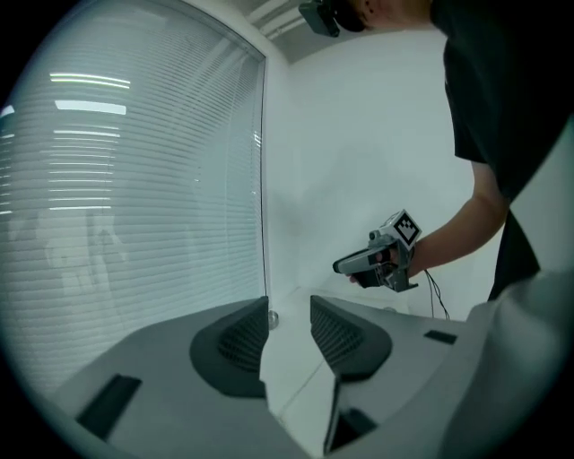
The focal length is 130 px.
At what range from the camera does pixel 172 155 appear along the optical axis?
298 millimetres

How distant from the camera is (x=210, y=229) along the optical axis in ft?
1.36

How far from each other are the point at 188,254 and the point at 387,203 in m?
0.82

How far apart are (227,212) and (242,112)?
19.53 inches

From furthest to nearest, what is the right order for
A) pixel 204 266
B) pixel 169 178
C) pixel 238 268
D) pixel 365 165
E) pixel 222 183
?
1. pixel 365 165
2. pixel 238 268
3. pixel 222 183
4. pixel 204 266
5. pixel 169 178

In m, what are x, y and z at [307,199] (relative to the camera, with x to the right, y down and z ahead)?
(0.111, -0.176, 0.783)

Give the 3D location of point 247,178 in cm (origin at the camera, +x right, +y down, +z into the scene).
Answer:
(-17.8, -21.8, 55.1)

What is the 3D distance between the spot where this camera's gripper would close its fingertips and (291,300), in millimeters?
653

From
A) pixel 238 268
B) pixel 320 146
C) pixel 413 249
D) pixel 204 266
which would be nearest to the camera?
pixel 413 249

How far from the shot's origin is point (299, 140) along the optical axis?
0.80 metres

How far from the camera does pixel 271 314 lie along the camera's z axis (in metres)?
0.52

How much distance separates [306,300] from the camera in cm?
66.0

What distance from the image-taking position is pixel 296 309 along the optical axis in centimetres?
58.7

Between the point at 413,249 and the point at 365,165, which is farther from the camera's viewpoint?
the point at 365,165

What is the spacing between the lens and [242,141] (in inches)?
20.44

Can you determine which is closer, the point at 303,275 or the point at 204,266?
the point at 204,266

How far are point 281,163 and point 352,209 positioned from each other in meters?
0.46

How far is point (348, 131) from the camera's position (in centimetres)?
63.2

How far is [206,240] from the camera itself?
40.3cm

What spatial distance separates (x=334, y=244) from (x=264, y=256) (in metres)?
0.37

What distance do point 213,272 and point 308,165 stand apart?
748 millimetres

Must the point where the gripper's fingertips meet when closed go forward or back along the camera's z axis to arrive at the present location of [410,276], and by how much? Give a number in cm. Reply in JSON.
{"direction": "forward", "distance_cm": 10.8}

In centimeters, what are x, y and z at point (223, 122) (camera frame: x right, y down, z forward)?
(-26.2, -43.5, 43.3)

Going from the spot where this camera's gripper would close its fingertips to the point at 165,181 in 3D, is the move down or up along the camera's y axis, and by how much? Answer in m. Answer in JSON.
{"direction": "up", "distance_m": 0.187}

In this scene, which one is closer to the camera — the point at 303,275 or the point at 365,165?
the point at 365,165

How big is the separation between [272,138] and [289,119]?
1.095 ft

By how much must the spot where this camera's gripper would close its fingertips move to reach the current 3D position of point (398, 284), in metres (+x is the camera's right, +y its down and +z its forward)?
(0.214, 0.058, 0.106)
